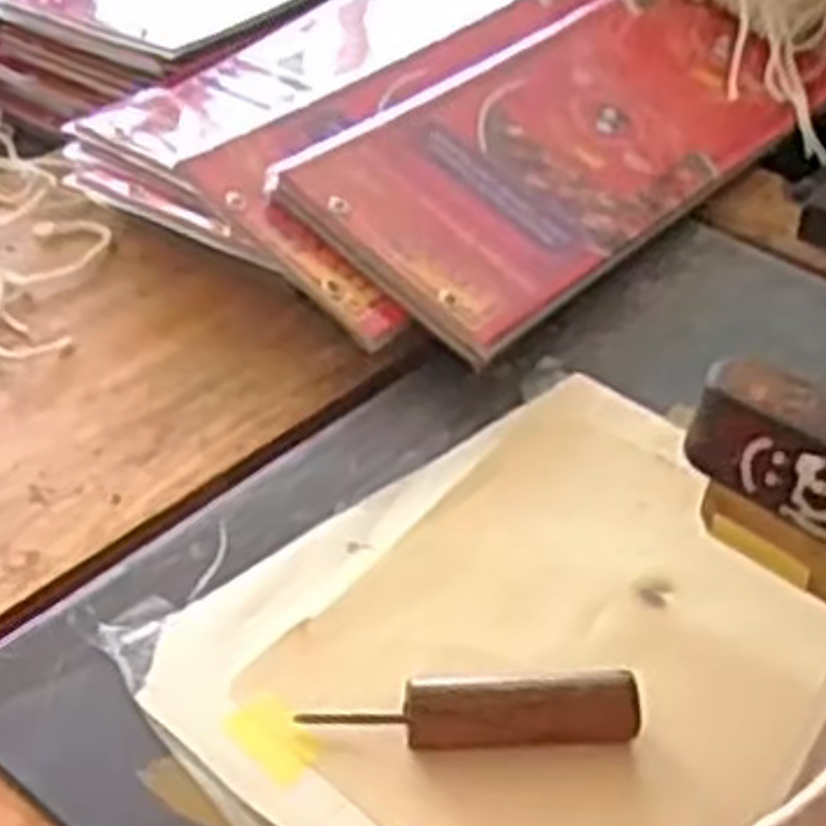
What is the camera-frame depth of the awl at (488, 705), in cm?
39.6
